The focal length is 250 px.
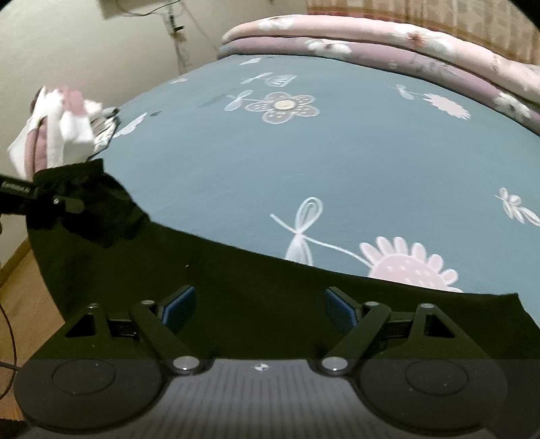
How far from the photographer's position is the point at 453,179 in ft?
1.034

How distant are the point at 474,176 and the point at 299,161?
319mm

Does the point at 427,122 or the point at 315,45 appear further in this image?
the point at 315,45

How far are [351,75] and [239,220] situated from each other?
67.0 cm

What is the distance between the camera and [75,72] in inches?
35.03

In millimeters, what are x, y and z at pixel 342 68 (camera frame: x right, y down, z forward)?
(283, -583, 716)

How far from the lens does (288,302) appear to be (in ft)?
0.763

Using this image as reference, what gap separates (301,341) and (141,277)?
19.9 cm

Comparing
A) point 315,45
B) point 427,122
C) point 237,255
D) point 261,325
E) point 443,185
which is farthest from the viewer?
point 315,45

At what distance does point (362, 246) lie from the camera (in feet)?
0.887

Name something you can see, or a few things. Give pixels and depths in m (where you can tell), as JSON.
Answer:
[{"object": "garment", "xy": [236, 287], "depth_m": 0.250}, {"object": "cable", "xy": [13, 339]}]

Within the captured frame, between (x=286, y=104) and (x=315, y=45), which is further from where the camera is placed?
(x=315, y=45)

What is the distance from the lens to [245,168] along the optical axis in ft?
1.274

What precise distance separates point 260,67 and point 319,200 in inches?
29.03

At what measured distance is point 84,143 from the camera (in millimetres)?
508

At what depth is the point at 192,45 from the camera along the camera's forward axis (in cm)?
136.5

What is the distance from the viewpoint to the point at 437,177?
1.060 feet

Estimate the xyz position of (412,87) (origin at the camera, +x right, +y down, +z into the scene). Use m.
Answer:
(0.460, -0.445, 0.572)
